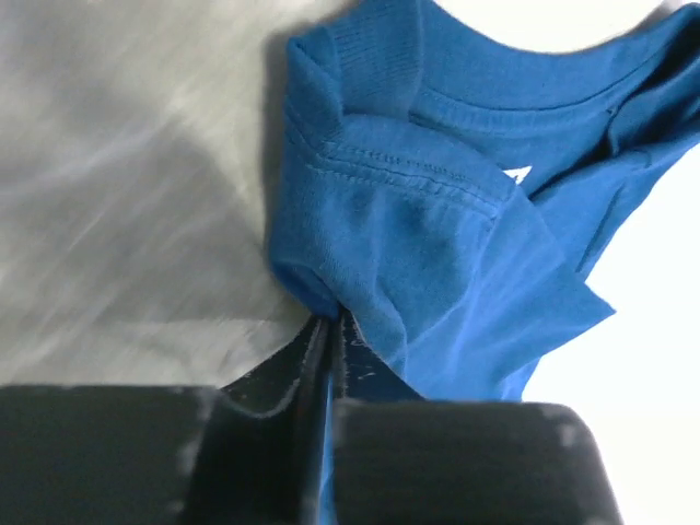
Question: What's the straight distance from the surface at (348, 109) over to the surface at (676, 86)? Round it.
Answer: 17cm.

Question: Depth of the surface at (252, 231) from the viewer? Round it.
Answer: 11cm.

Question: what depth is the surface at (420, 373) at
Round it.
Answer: 21cm.

